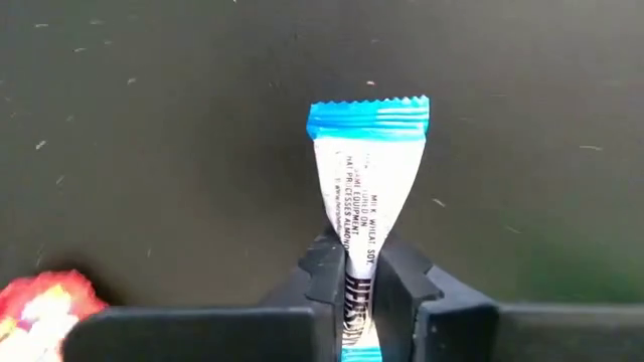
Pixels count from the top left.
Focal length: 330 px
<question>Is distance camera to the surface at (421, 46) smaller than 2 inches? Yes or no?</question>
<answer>No.</answer>
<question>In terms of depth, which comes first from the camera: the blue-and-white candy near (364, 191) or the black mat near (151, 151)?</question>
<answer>blue-and-white candy</answer>
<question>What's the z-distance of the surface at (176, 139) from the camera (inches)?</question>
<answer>4.5</answer>
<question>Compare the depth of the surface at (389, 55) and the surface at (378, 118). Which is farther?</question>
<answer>surface at (389, 55)</answer>
